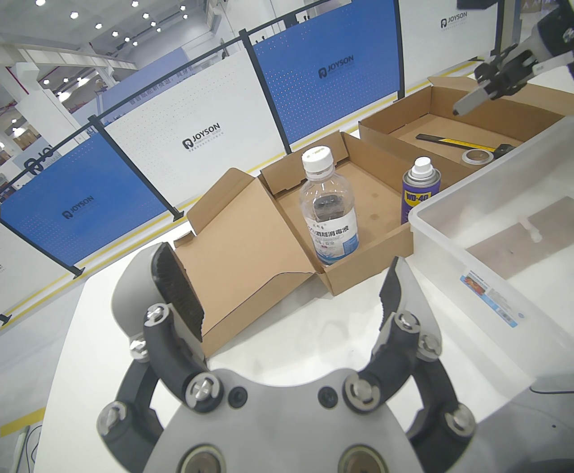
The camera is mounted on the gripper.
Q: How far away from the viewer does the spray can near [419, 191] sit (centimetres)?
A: approximately 26.4 cm
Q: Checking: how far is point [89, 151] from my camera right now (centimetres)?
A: approximately 189.7 cm
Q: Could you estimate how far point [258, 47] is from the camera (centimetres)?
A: approximately 181.4 cm
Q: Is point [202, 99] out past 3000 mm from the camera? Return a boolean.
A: false
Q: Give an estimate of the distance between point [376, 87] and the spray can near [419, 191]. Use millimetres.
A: approximately 2772 mm
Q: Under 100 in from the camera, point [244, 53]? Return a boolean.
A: true
